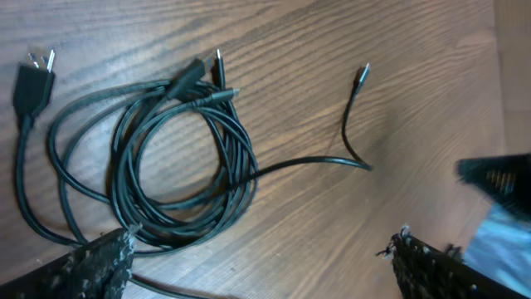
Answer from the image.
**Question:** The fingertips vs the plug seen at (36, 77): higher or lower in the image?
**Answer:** lower

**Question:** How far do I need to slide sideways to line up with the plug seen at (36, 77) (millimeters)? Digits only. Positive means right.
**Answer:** -140

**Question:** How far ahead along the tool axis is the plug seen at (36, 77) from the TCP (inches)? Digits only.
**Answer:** 3.7

